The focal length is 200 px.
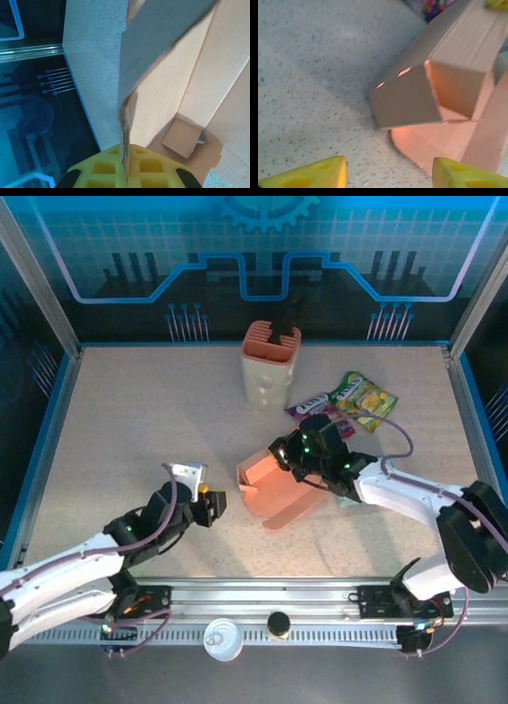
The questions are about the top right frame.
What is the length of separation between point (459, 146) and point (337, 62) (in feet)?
0.614

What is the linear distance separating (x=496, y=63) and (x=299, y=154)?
0.317m

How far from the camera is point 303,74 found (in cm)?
22.6

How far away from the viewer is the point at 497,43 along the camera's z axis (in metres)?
0.126

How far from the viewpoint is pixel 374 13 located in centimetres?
32.1

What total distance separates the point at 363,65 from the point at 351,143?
0.105 m

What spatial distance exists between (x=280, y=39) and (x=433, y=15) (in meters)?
0.255

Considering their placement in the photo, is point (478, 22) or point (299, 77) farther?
point (299, 77)

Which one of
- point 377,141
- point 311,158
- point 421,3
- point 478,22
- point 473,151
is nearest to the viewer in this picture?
point 478,22

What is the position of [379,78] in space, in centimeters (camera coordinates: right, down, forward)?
(-0.4, -2.0, 25.8)

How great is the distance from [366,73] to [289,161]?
13.3cm

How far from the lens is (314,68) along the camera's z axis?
23.5 cm

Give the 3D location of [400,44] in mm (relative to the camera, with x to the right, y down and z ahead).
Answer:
(27, -77, 305)

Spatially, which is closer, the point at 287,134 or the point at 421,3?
the point at 287,134

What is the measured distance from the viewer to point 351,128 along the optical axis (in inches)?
8.31

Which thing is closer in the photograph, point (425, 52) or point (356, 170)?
point (425, 52)

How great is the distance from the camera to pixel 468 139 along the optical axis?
0.252m

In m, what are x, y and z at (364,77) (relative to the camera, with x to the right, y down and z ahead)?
(-0.024, -0.021, 0.251)

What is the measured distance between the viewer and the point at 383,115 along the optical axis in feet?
0.664

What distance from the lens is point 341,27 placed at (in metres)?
0.282

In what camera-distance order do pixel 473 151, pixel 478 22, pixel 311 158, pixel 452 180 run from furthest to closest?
pixel 473 151, pixel 311 158, pixel 478 22, pixel 452 180

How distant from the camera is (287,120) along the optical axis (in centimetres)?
19.5

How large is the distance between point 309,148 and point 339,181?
11.9cm
